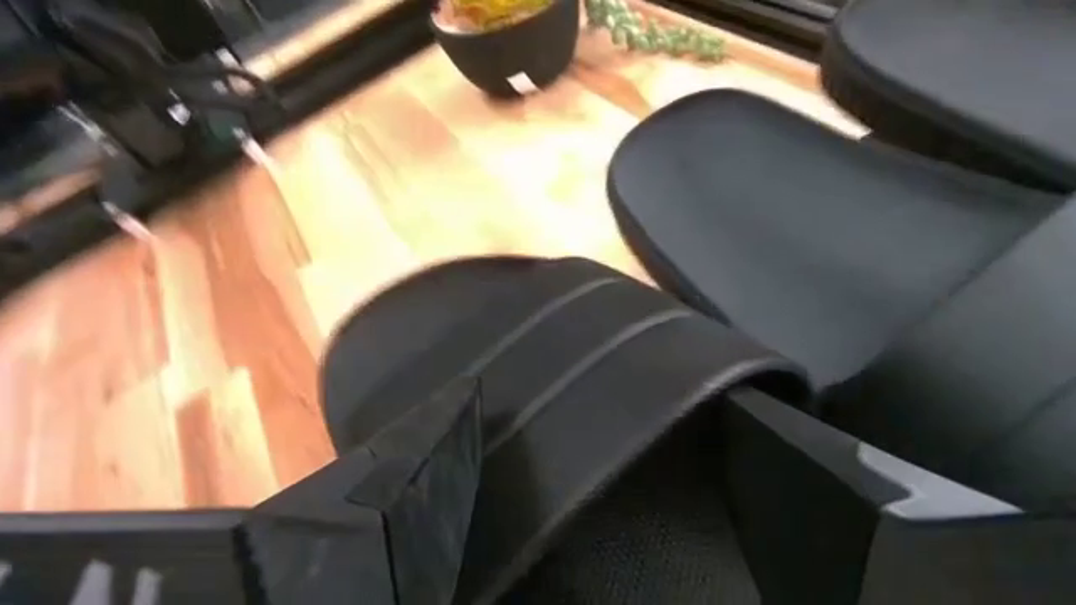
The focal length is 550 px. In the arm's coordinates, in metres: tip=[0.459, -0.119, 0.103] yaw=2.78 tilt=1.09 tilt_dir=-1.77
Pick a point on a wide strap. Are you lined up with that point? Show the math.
Wide strap: at (555, 363)
Going straight down, the gripper lands at: (602, 395)
Gap right in the image ≈ -0.009 m
Gap up in the image ≈ 0.007 m
Image right, in the arm's axes = (cos(yaw), sin(yaw)) = (cos(2.78), sin(2.78)) = (-0.935, 0.354)
Image up, in the arm's axes = (-sin(yaw), cos(yaw)) = (-0.354, -0.935)
Move = gap right * image right + gap up * image up = -0.009 * (-0.935, 0.354) + 0.007 * (-0.354, -0.935) = (0.006, -0.010) m
Goal = tip + move = (0.459, -0.119) + (0.006, -0.010) = (0.465, -0.129) m
Length of the move = sqrt(0.006^2 + (-0.010)^2) = 0.012 m
Lined up (within 0.02 m)? 0.012 < 0.02, so yes
